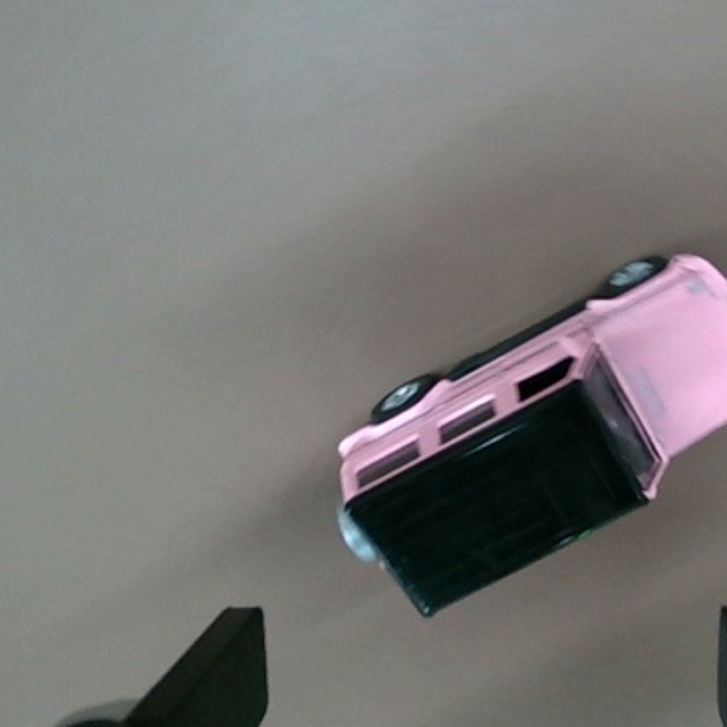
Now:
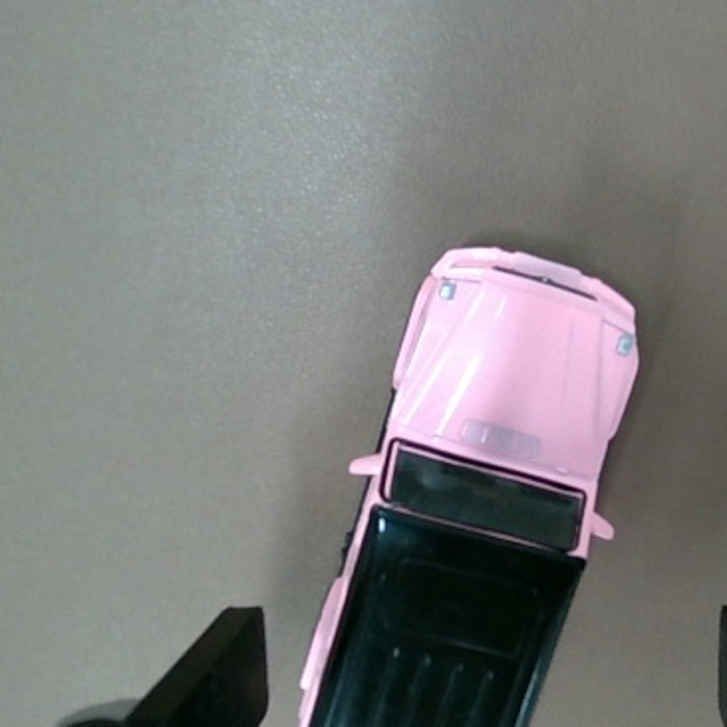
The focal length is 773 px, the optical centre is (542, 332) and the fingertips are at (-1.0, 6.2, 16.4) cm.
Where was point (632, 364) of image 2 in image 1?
out of view
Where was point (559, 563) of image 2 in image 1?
[631, 492]
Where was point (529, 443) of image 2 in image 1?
[658, 409]
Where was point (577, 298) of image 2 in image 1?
out of view
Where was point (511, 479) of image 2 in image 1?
[633, 421]
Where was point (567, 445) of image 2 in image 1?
[674, 426]
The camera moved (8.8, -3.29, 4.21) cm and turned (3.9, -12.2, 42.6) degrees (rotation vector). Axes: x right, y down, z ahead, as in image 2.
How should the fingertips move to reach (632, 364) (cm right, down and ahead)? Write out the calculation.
Match in image 1: out of view, so can't triangulate
Depth by eye ≈ 17.3 cm
Right of the camera = (x - centre x) × depth / focal length = (632 - 542) × 17.3 / 773 = 2.0 cm
Down from the camera = (y - centre y) × depth / focal length = (364 - 332) × 17.3 / 773 = 0.7 cm
Offset = (right, down, depth) - fingertips = (2.0, 0.7, 17.3) - (-1.0, 6.2, 16.4) = (3.0, -5.5, 0.9) cm
Would closing now pinch that exact spot? no
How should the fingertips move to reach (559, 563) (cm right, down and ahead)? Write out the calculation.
Match in image 1: (631, 492)
Lens distortion: small
Corrected for the turn = (631, 492) rotated by (-3.9, 12.2, -42.6) degrees = (905, 382)
Disparity in x = 905 - 559 = 346 px
Pixels from centre = 905 - 542 = 363 px
Depth = (focal length × move right - pixels from centre × move ahead) / disparity = (773 × 8.8 - 363 × 4.21) / 346 = (6802.4 - 1528.23) / 346 = 5274.17 / 346 = 15.2 cm
Right of the camera = (x - centre x) × depth / focal length = (559 - 542) × 15.2 / 773 = 0.3 cm
Down from the camera = (y - centre y) × depth / focal length = (563 - 332) × 15.2 / 773 = 4.5 cm
Offset = (right, down, depth) - fingertips = (0.3, 4.5, 15.2) - (-1.0, 6.2, 16.4) = (1.3, -1.7, -1.2) cm
Would closing now pinch that exact spot? maybe
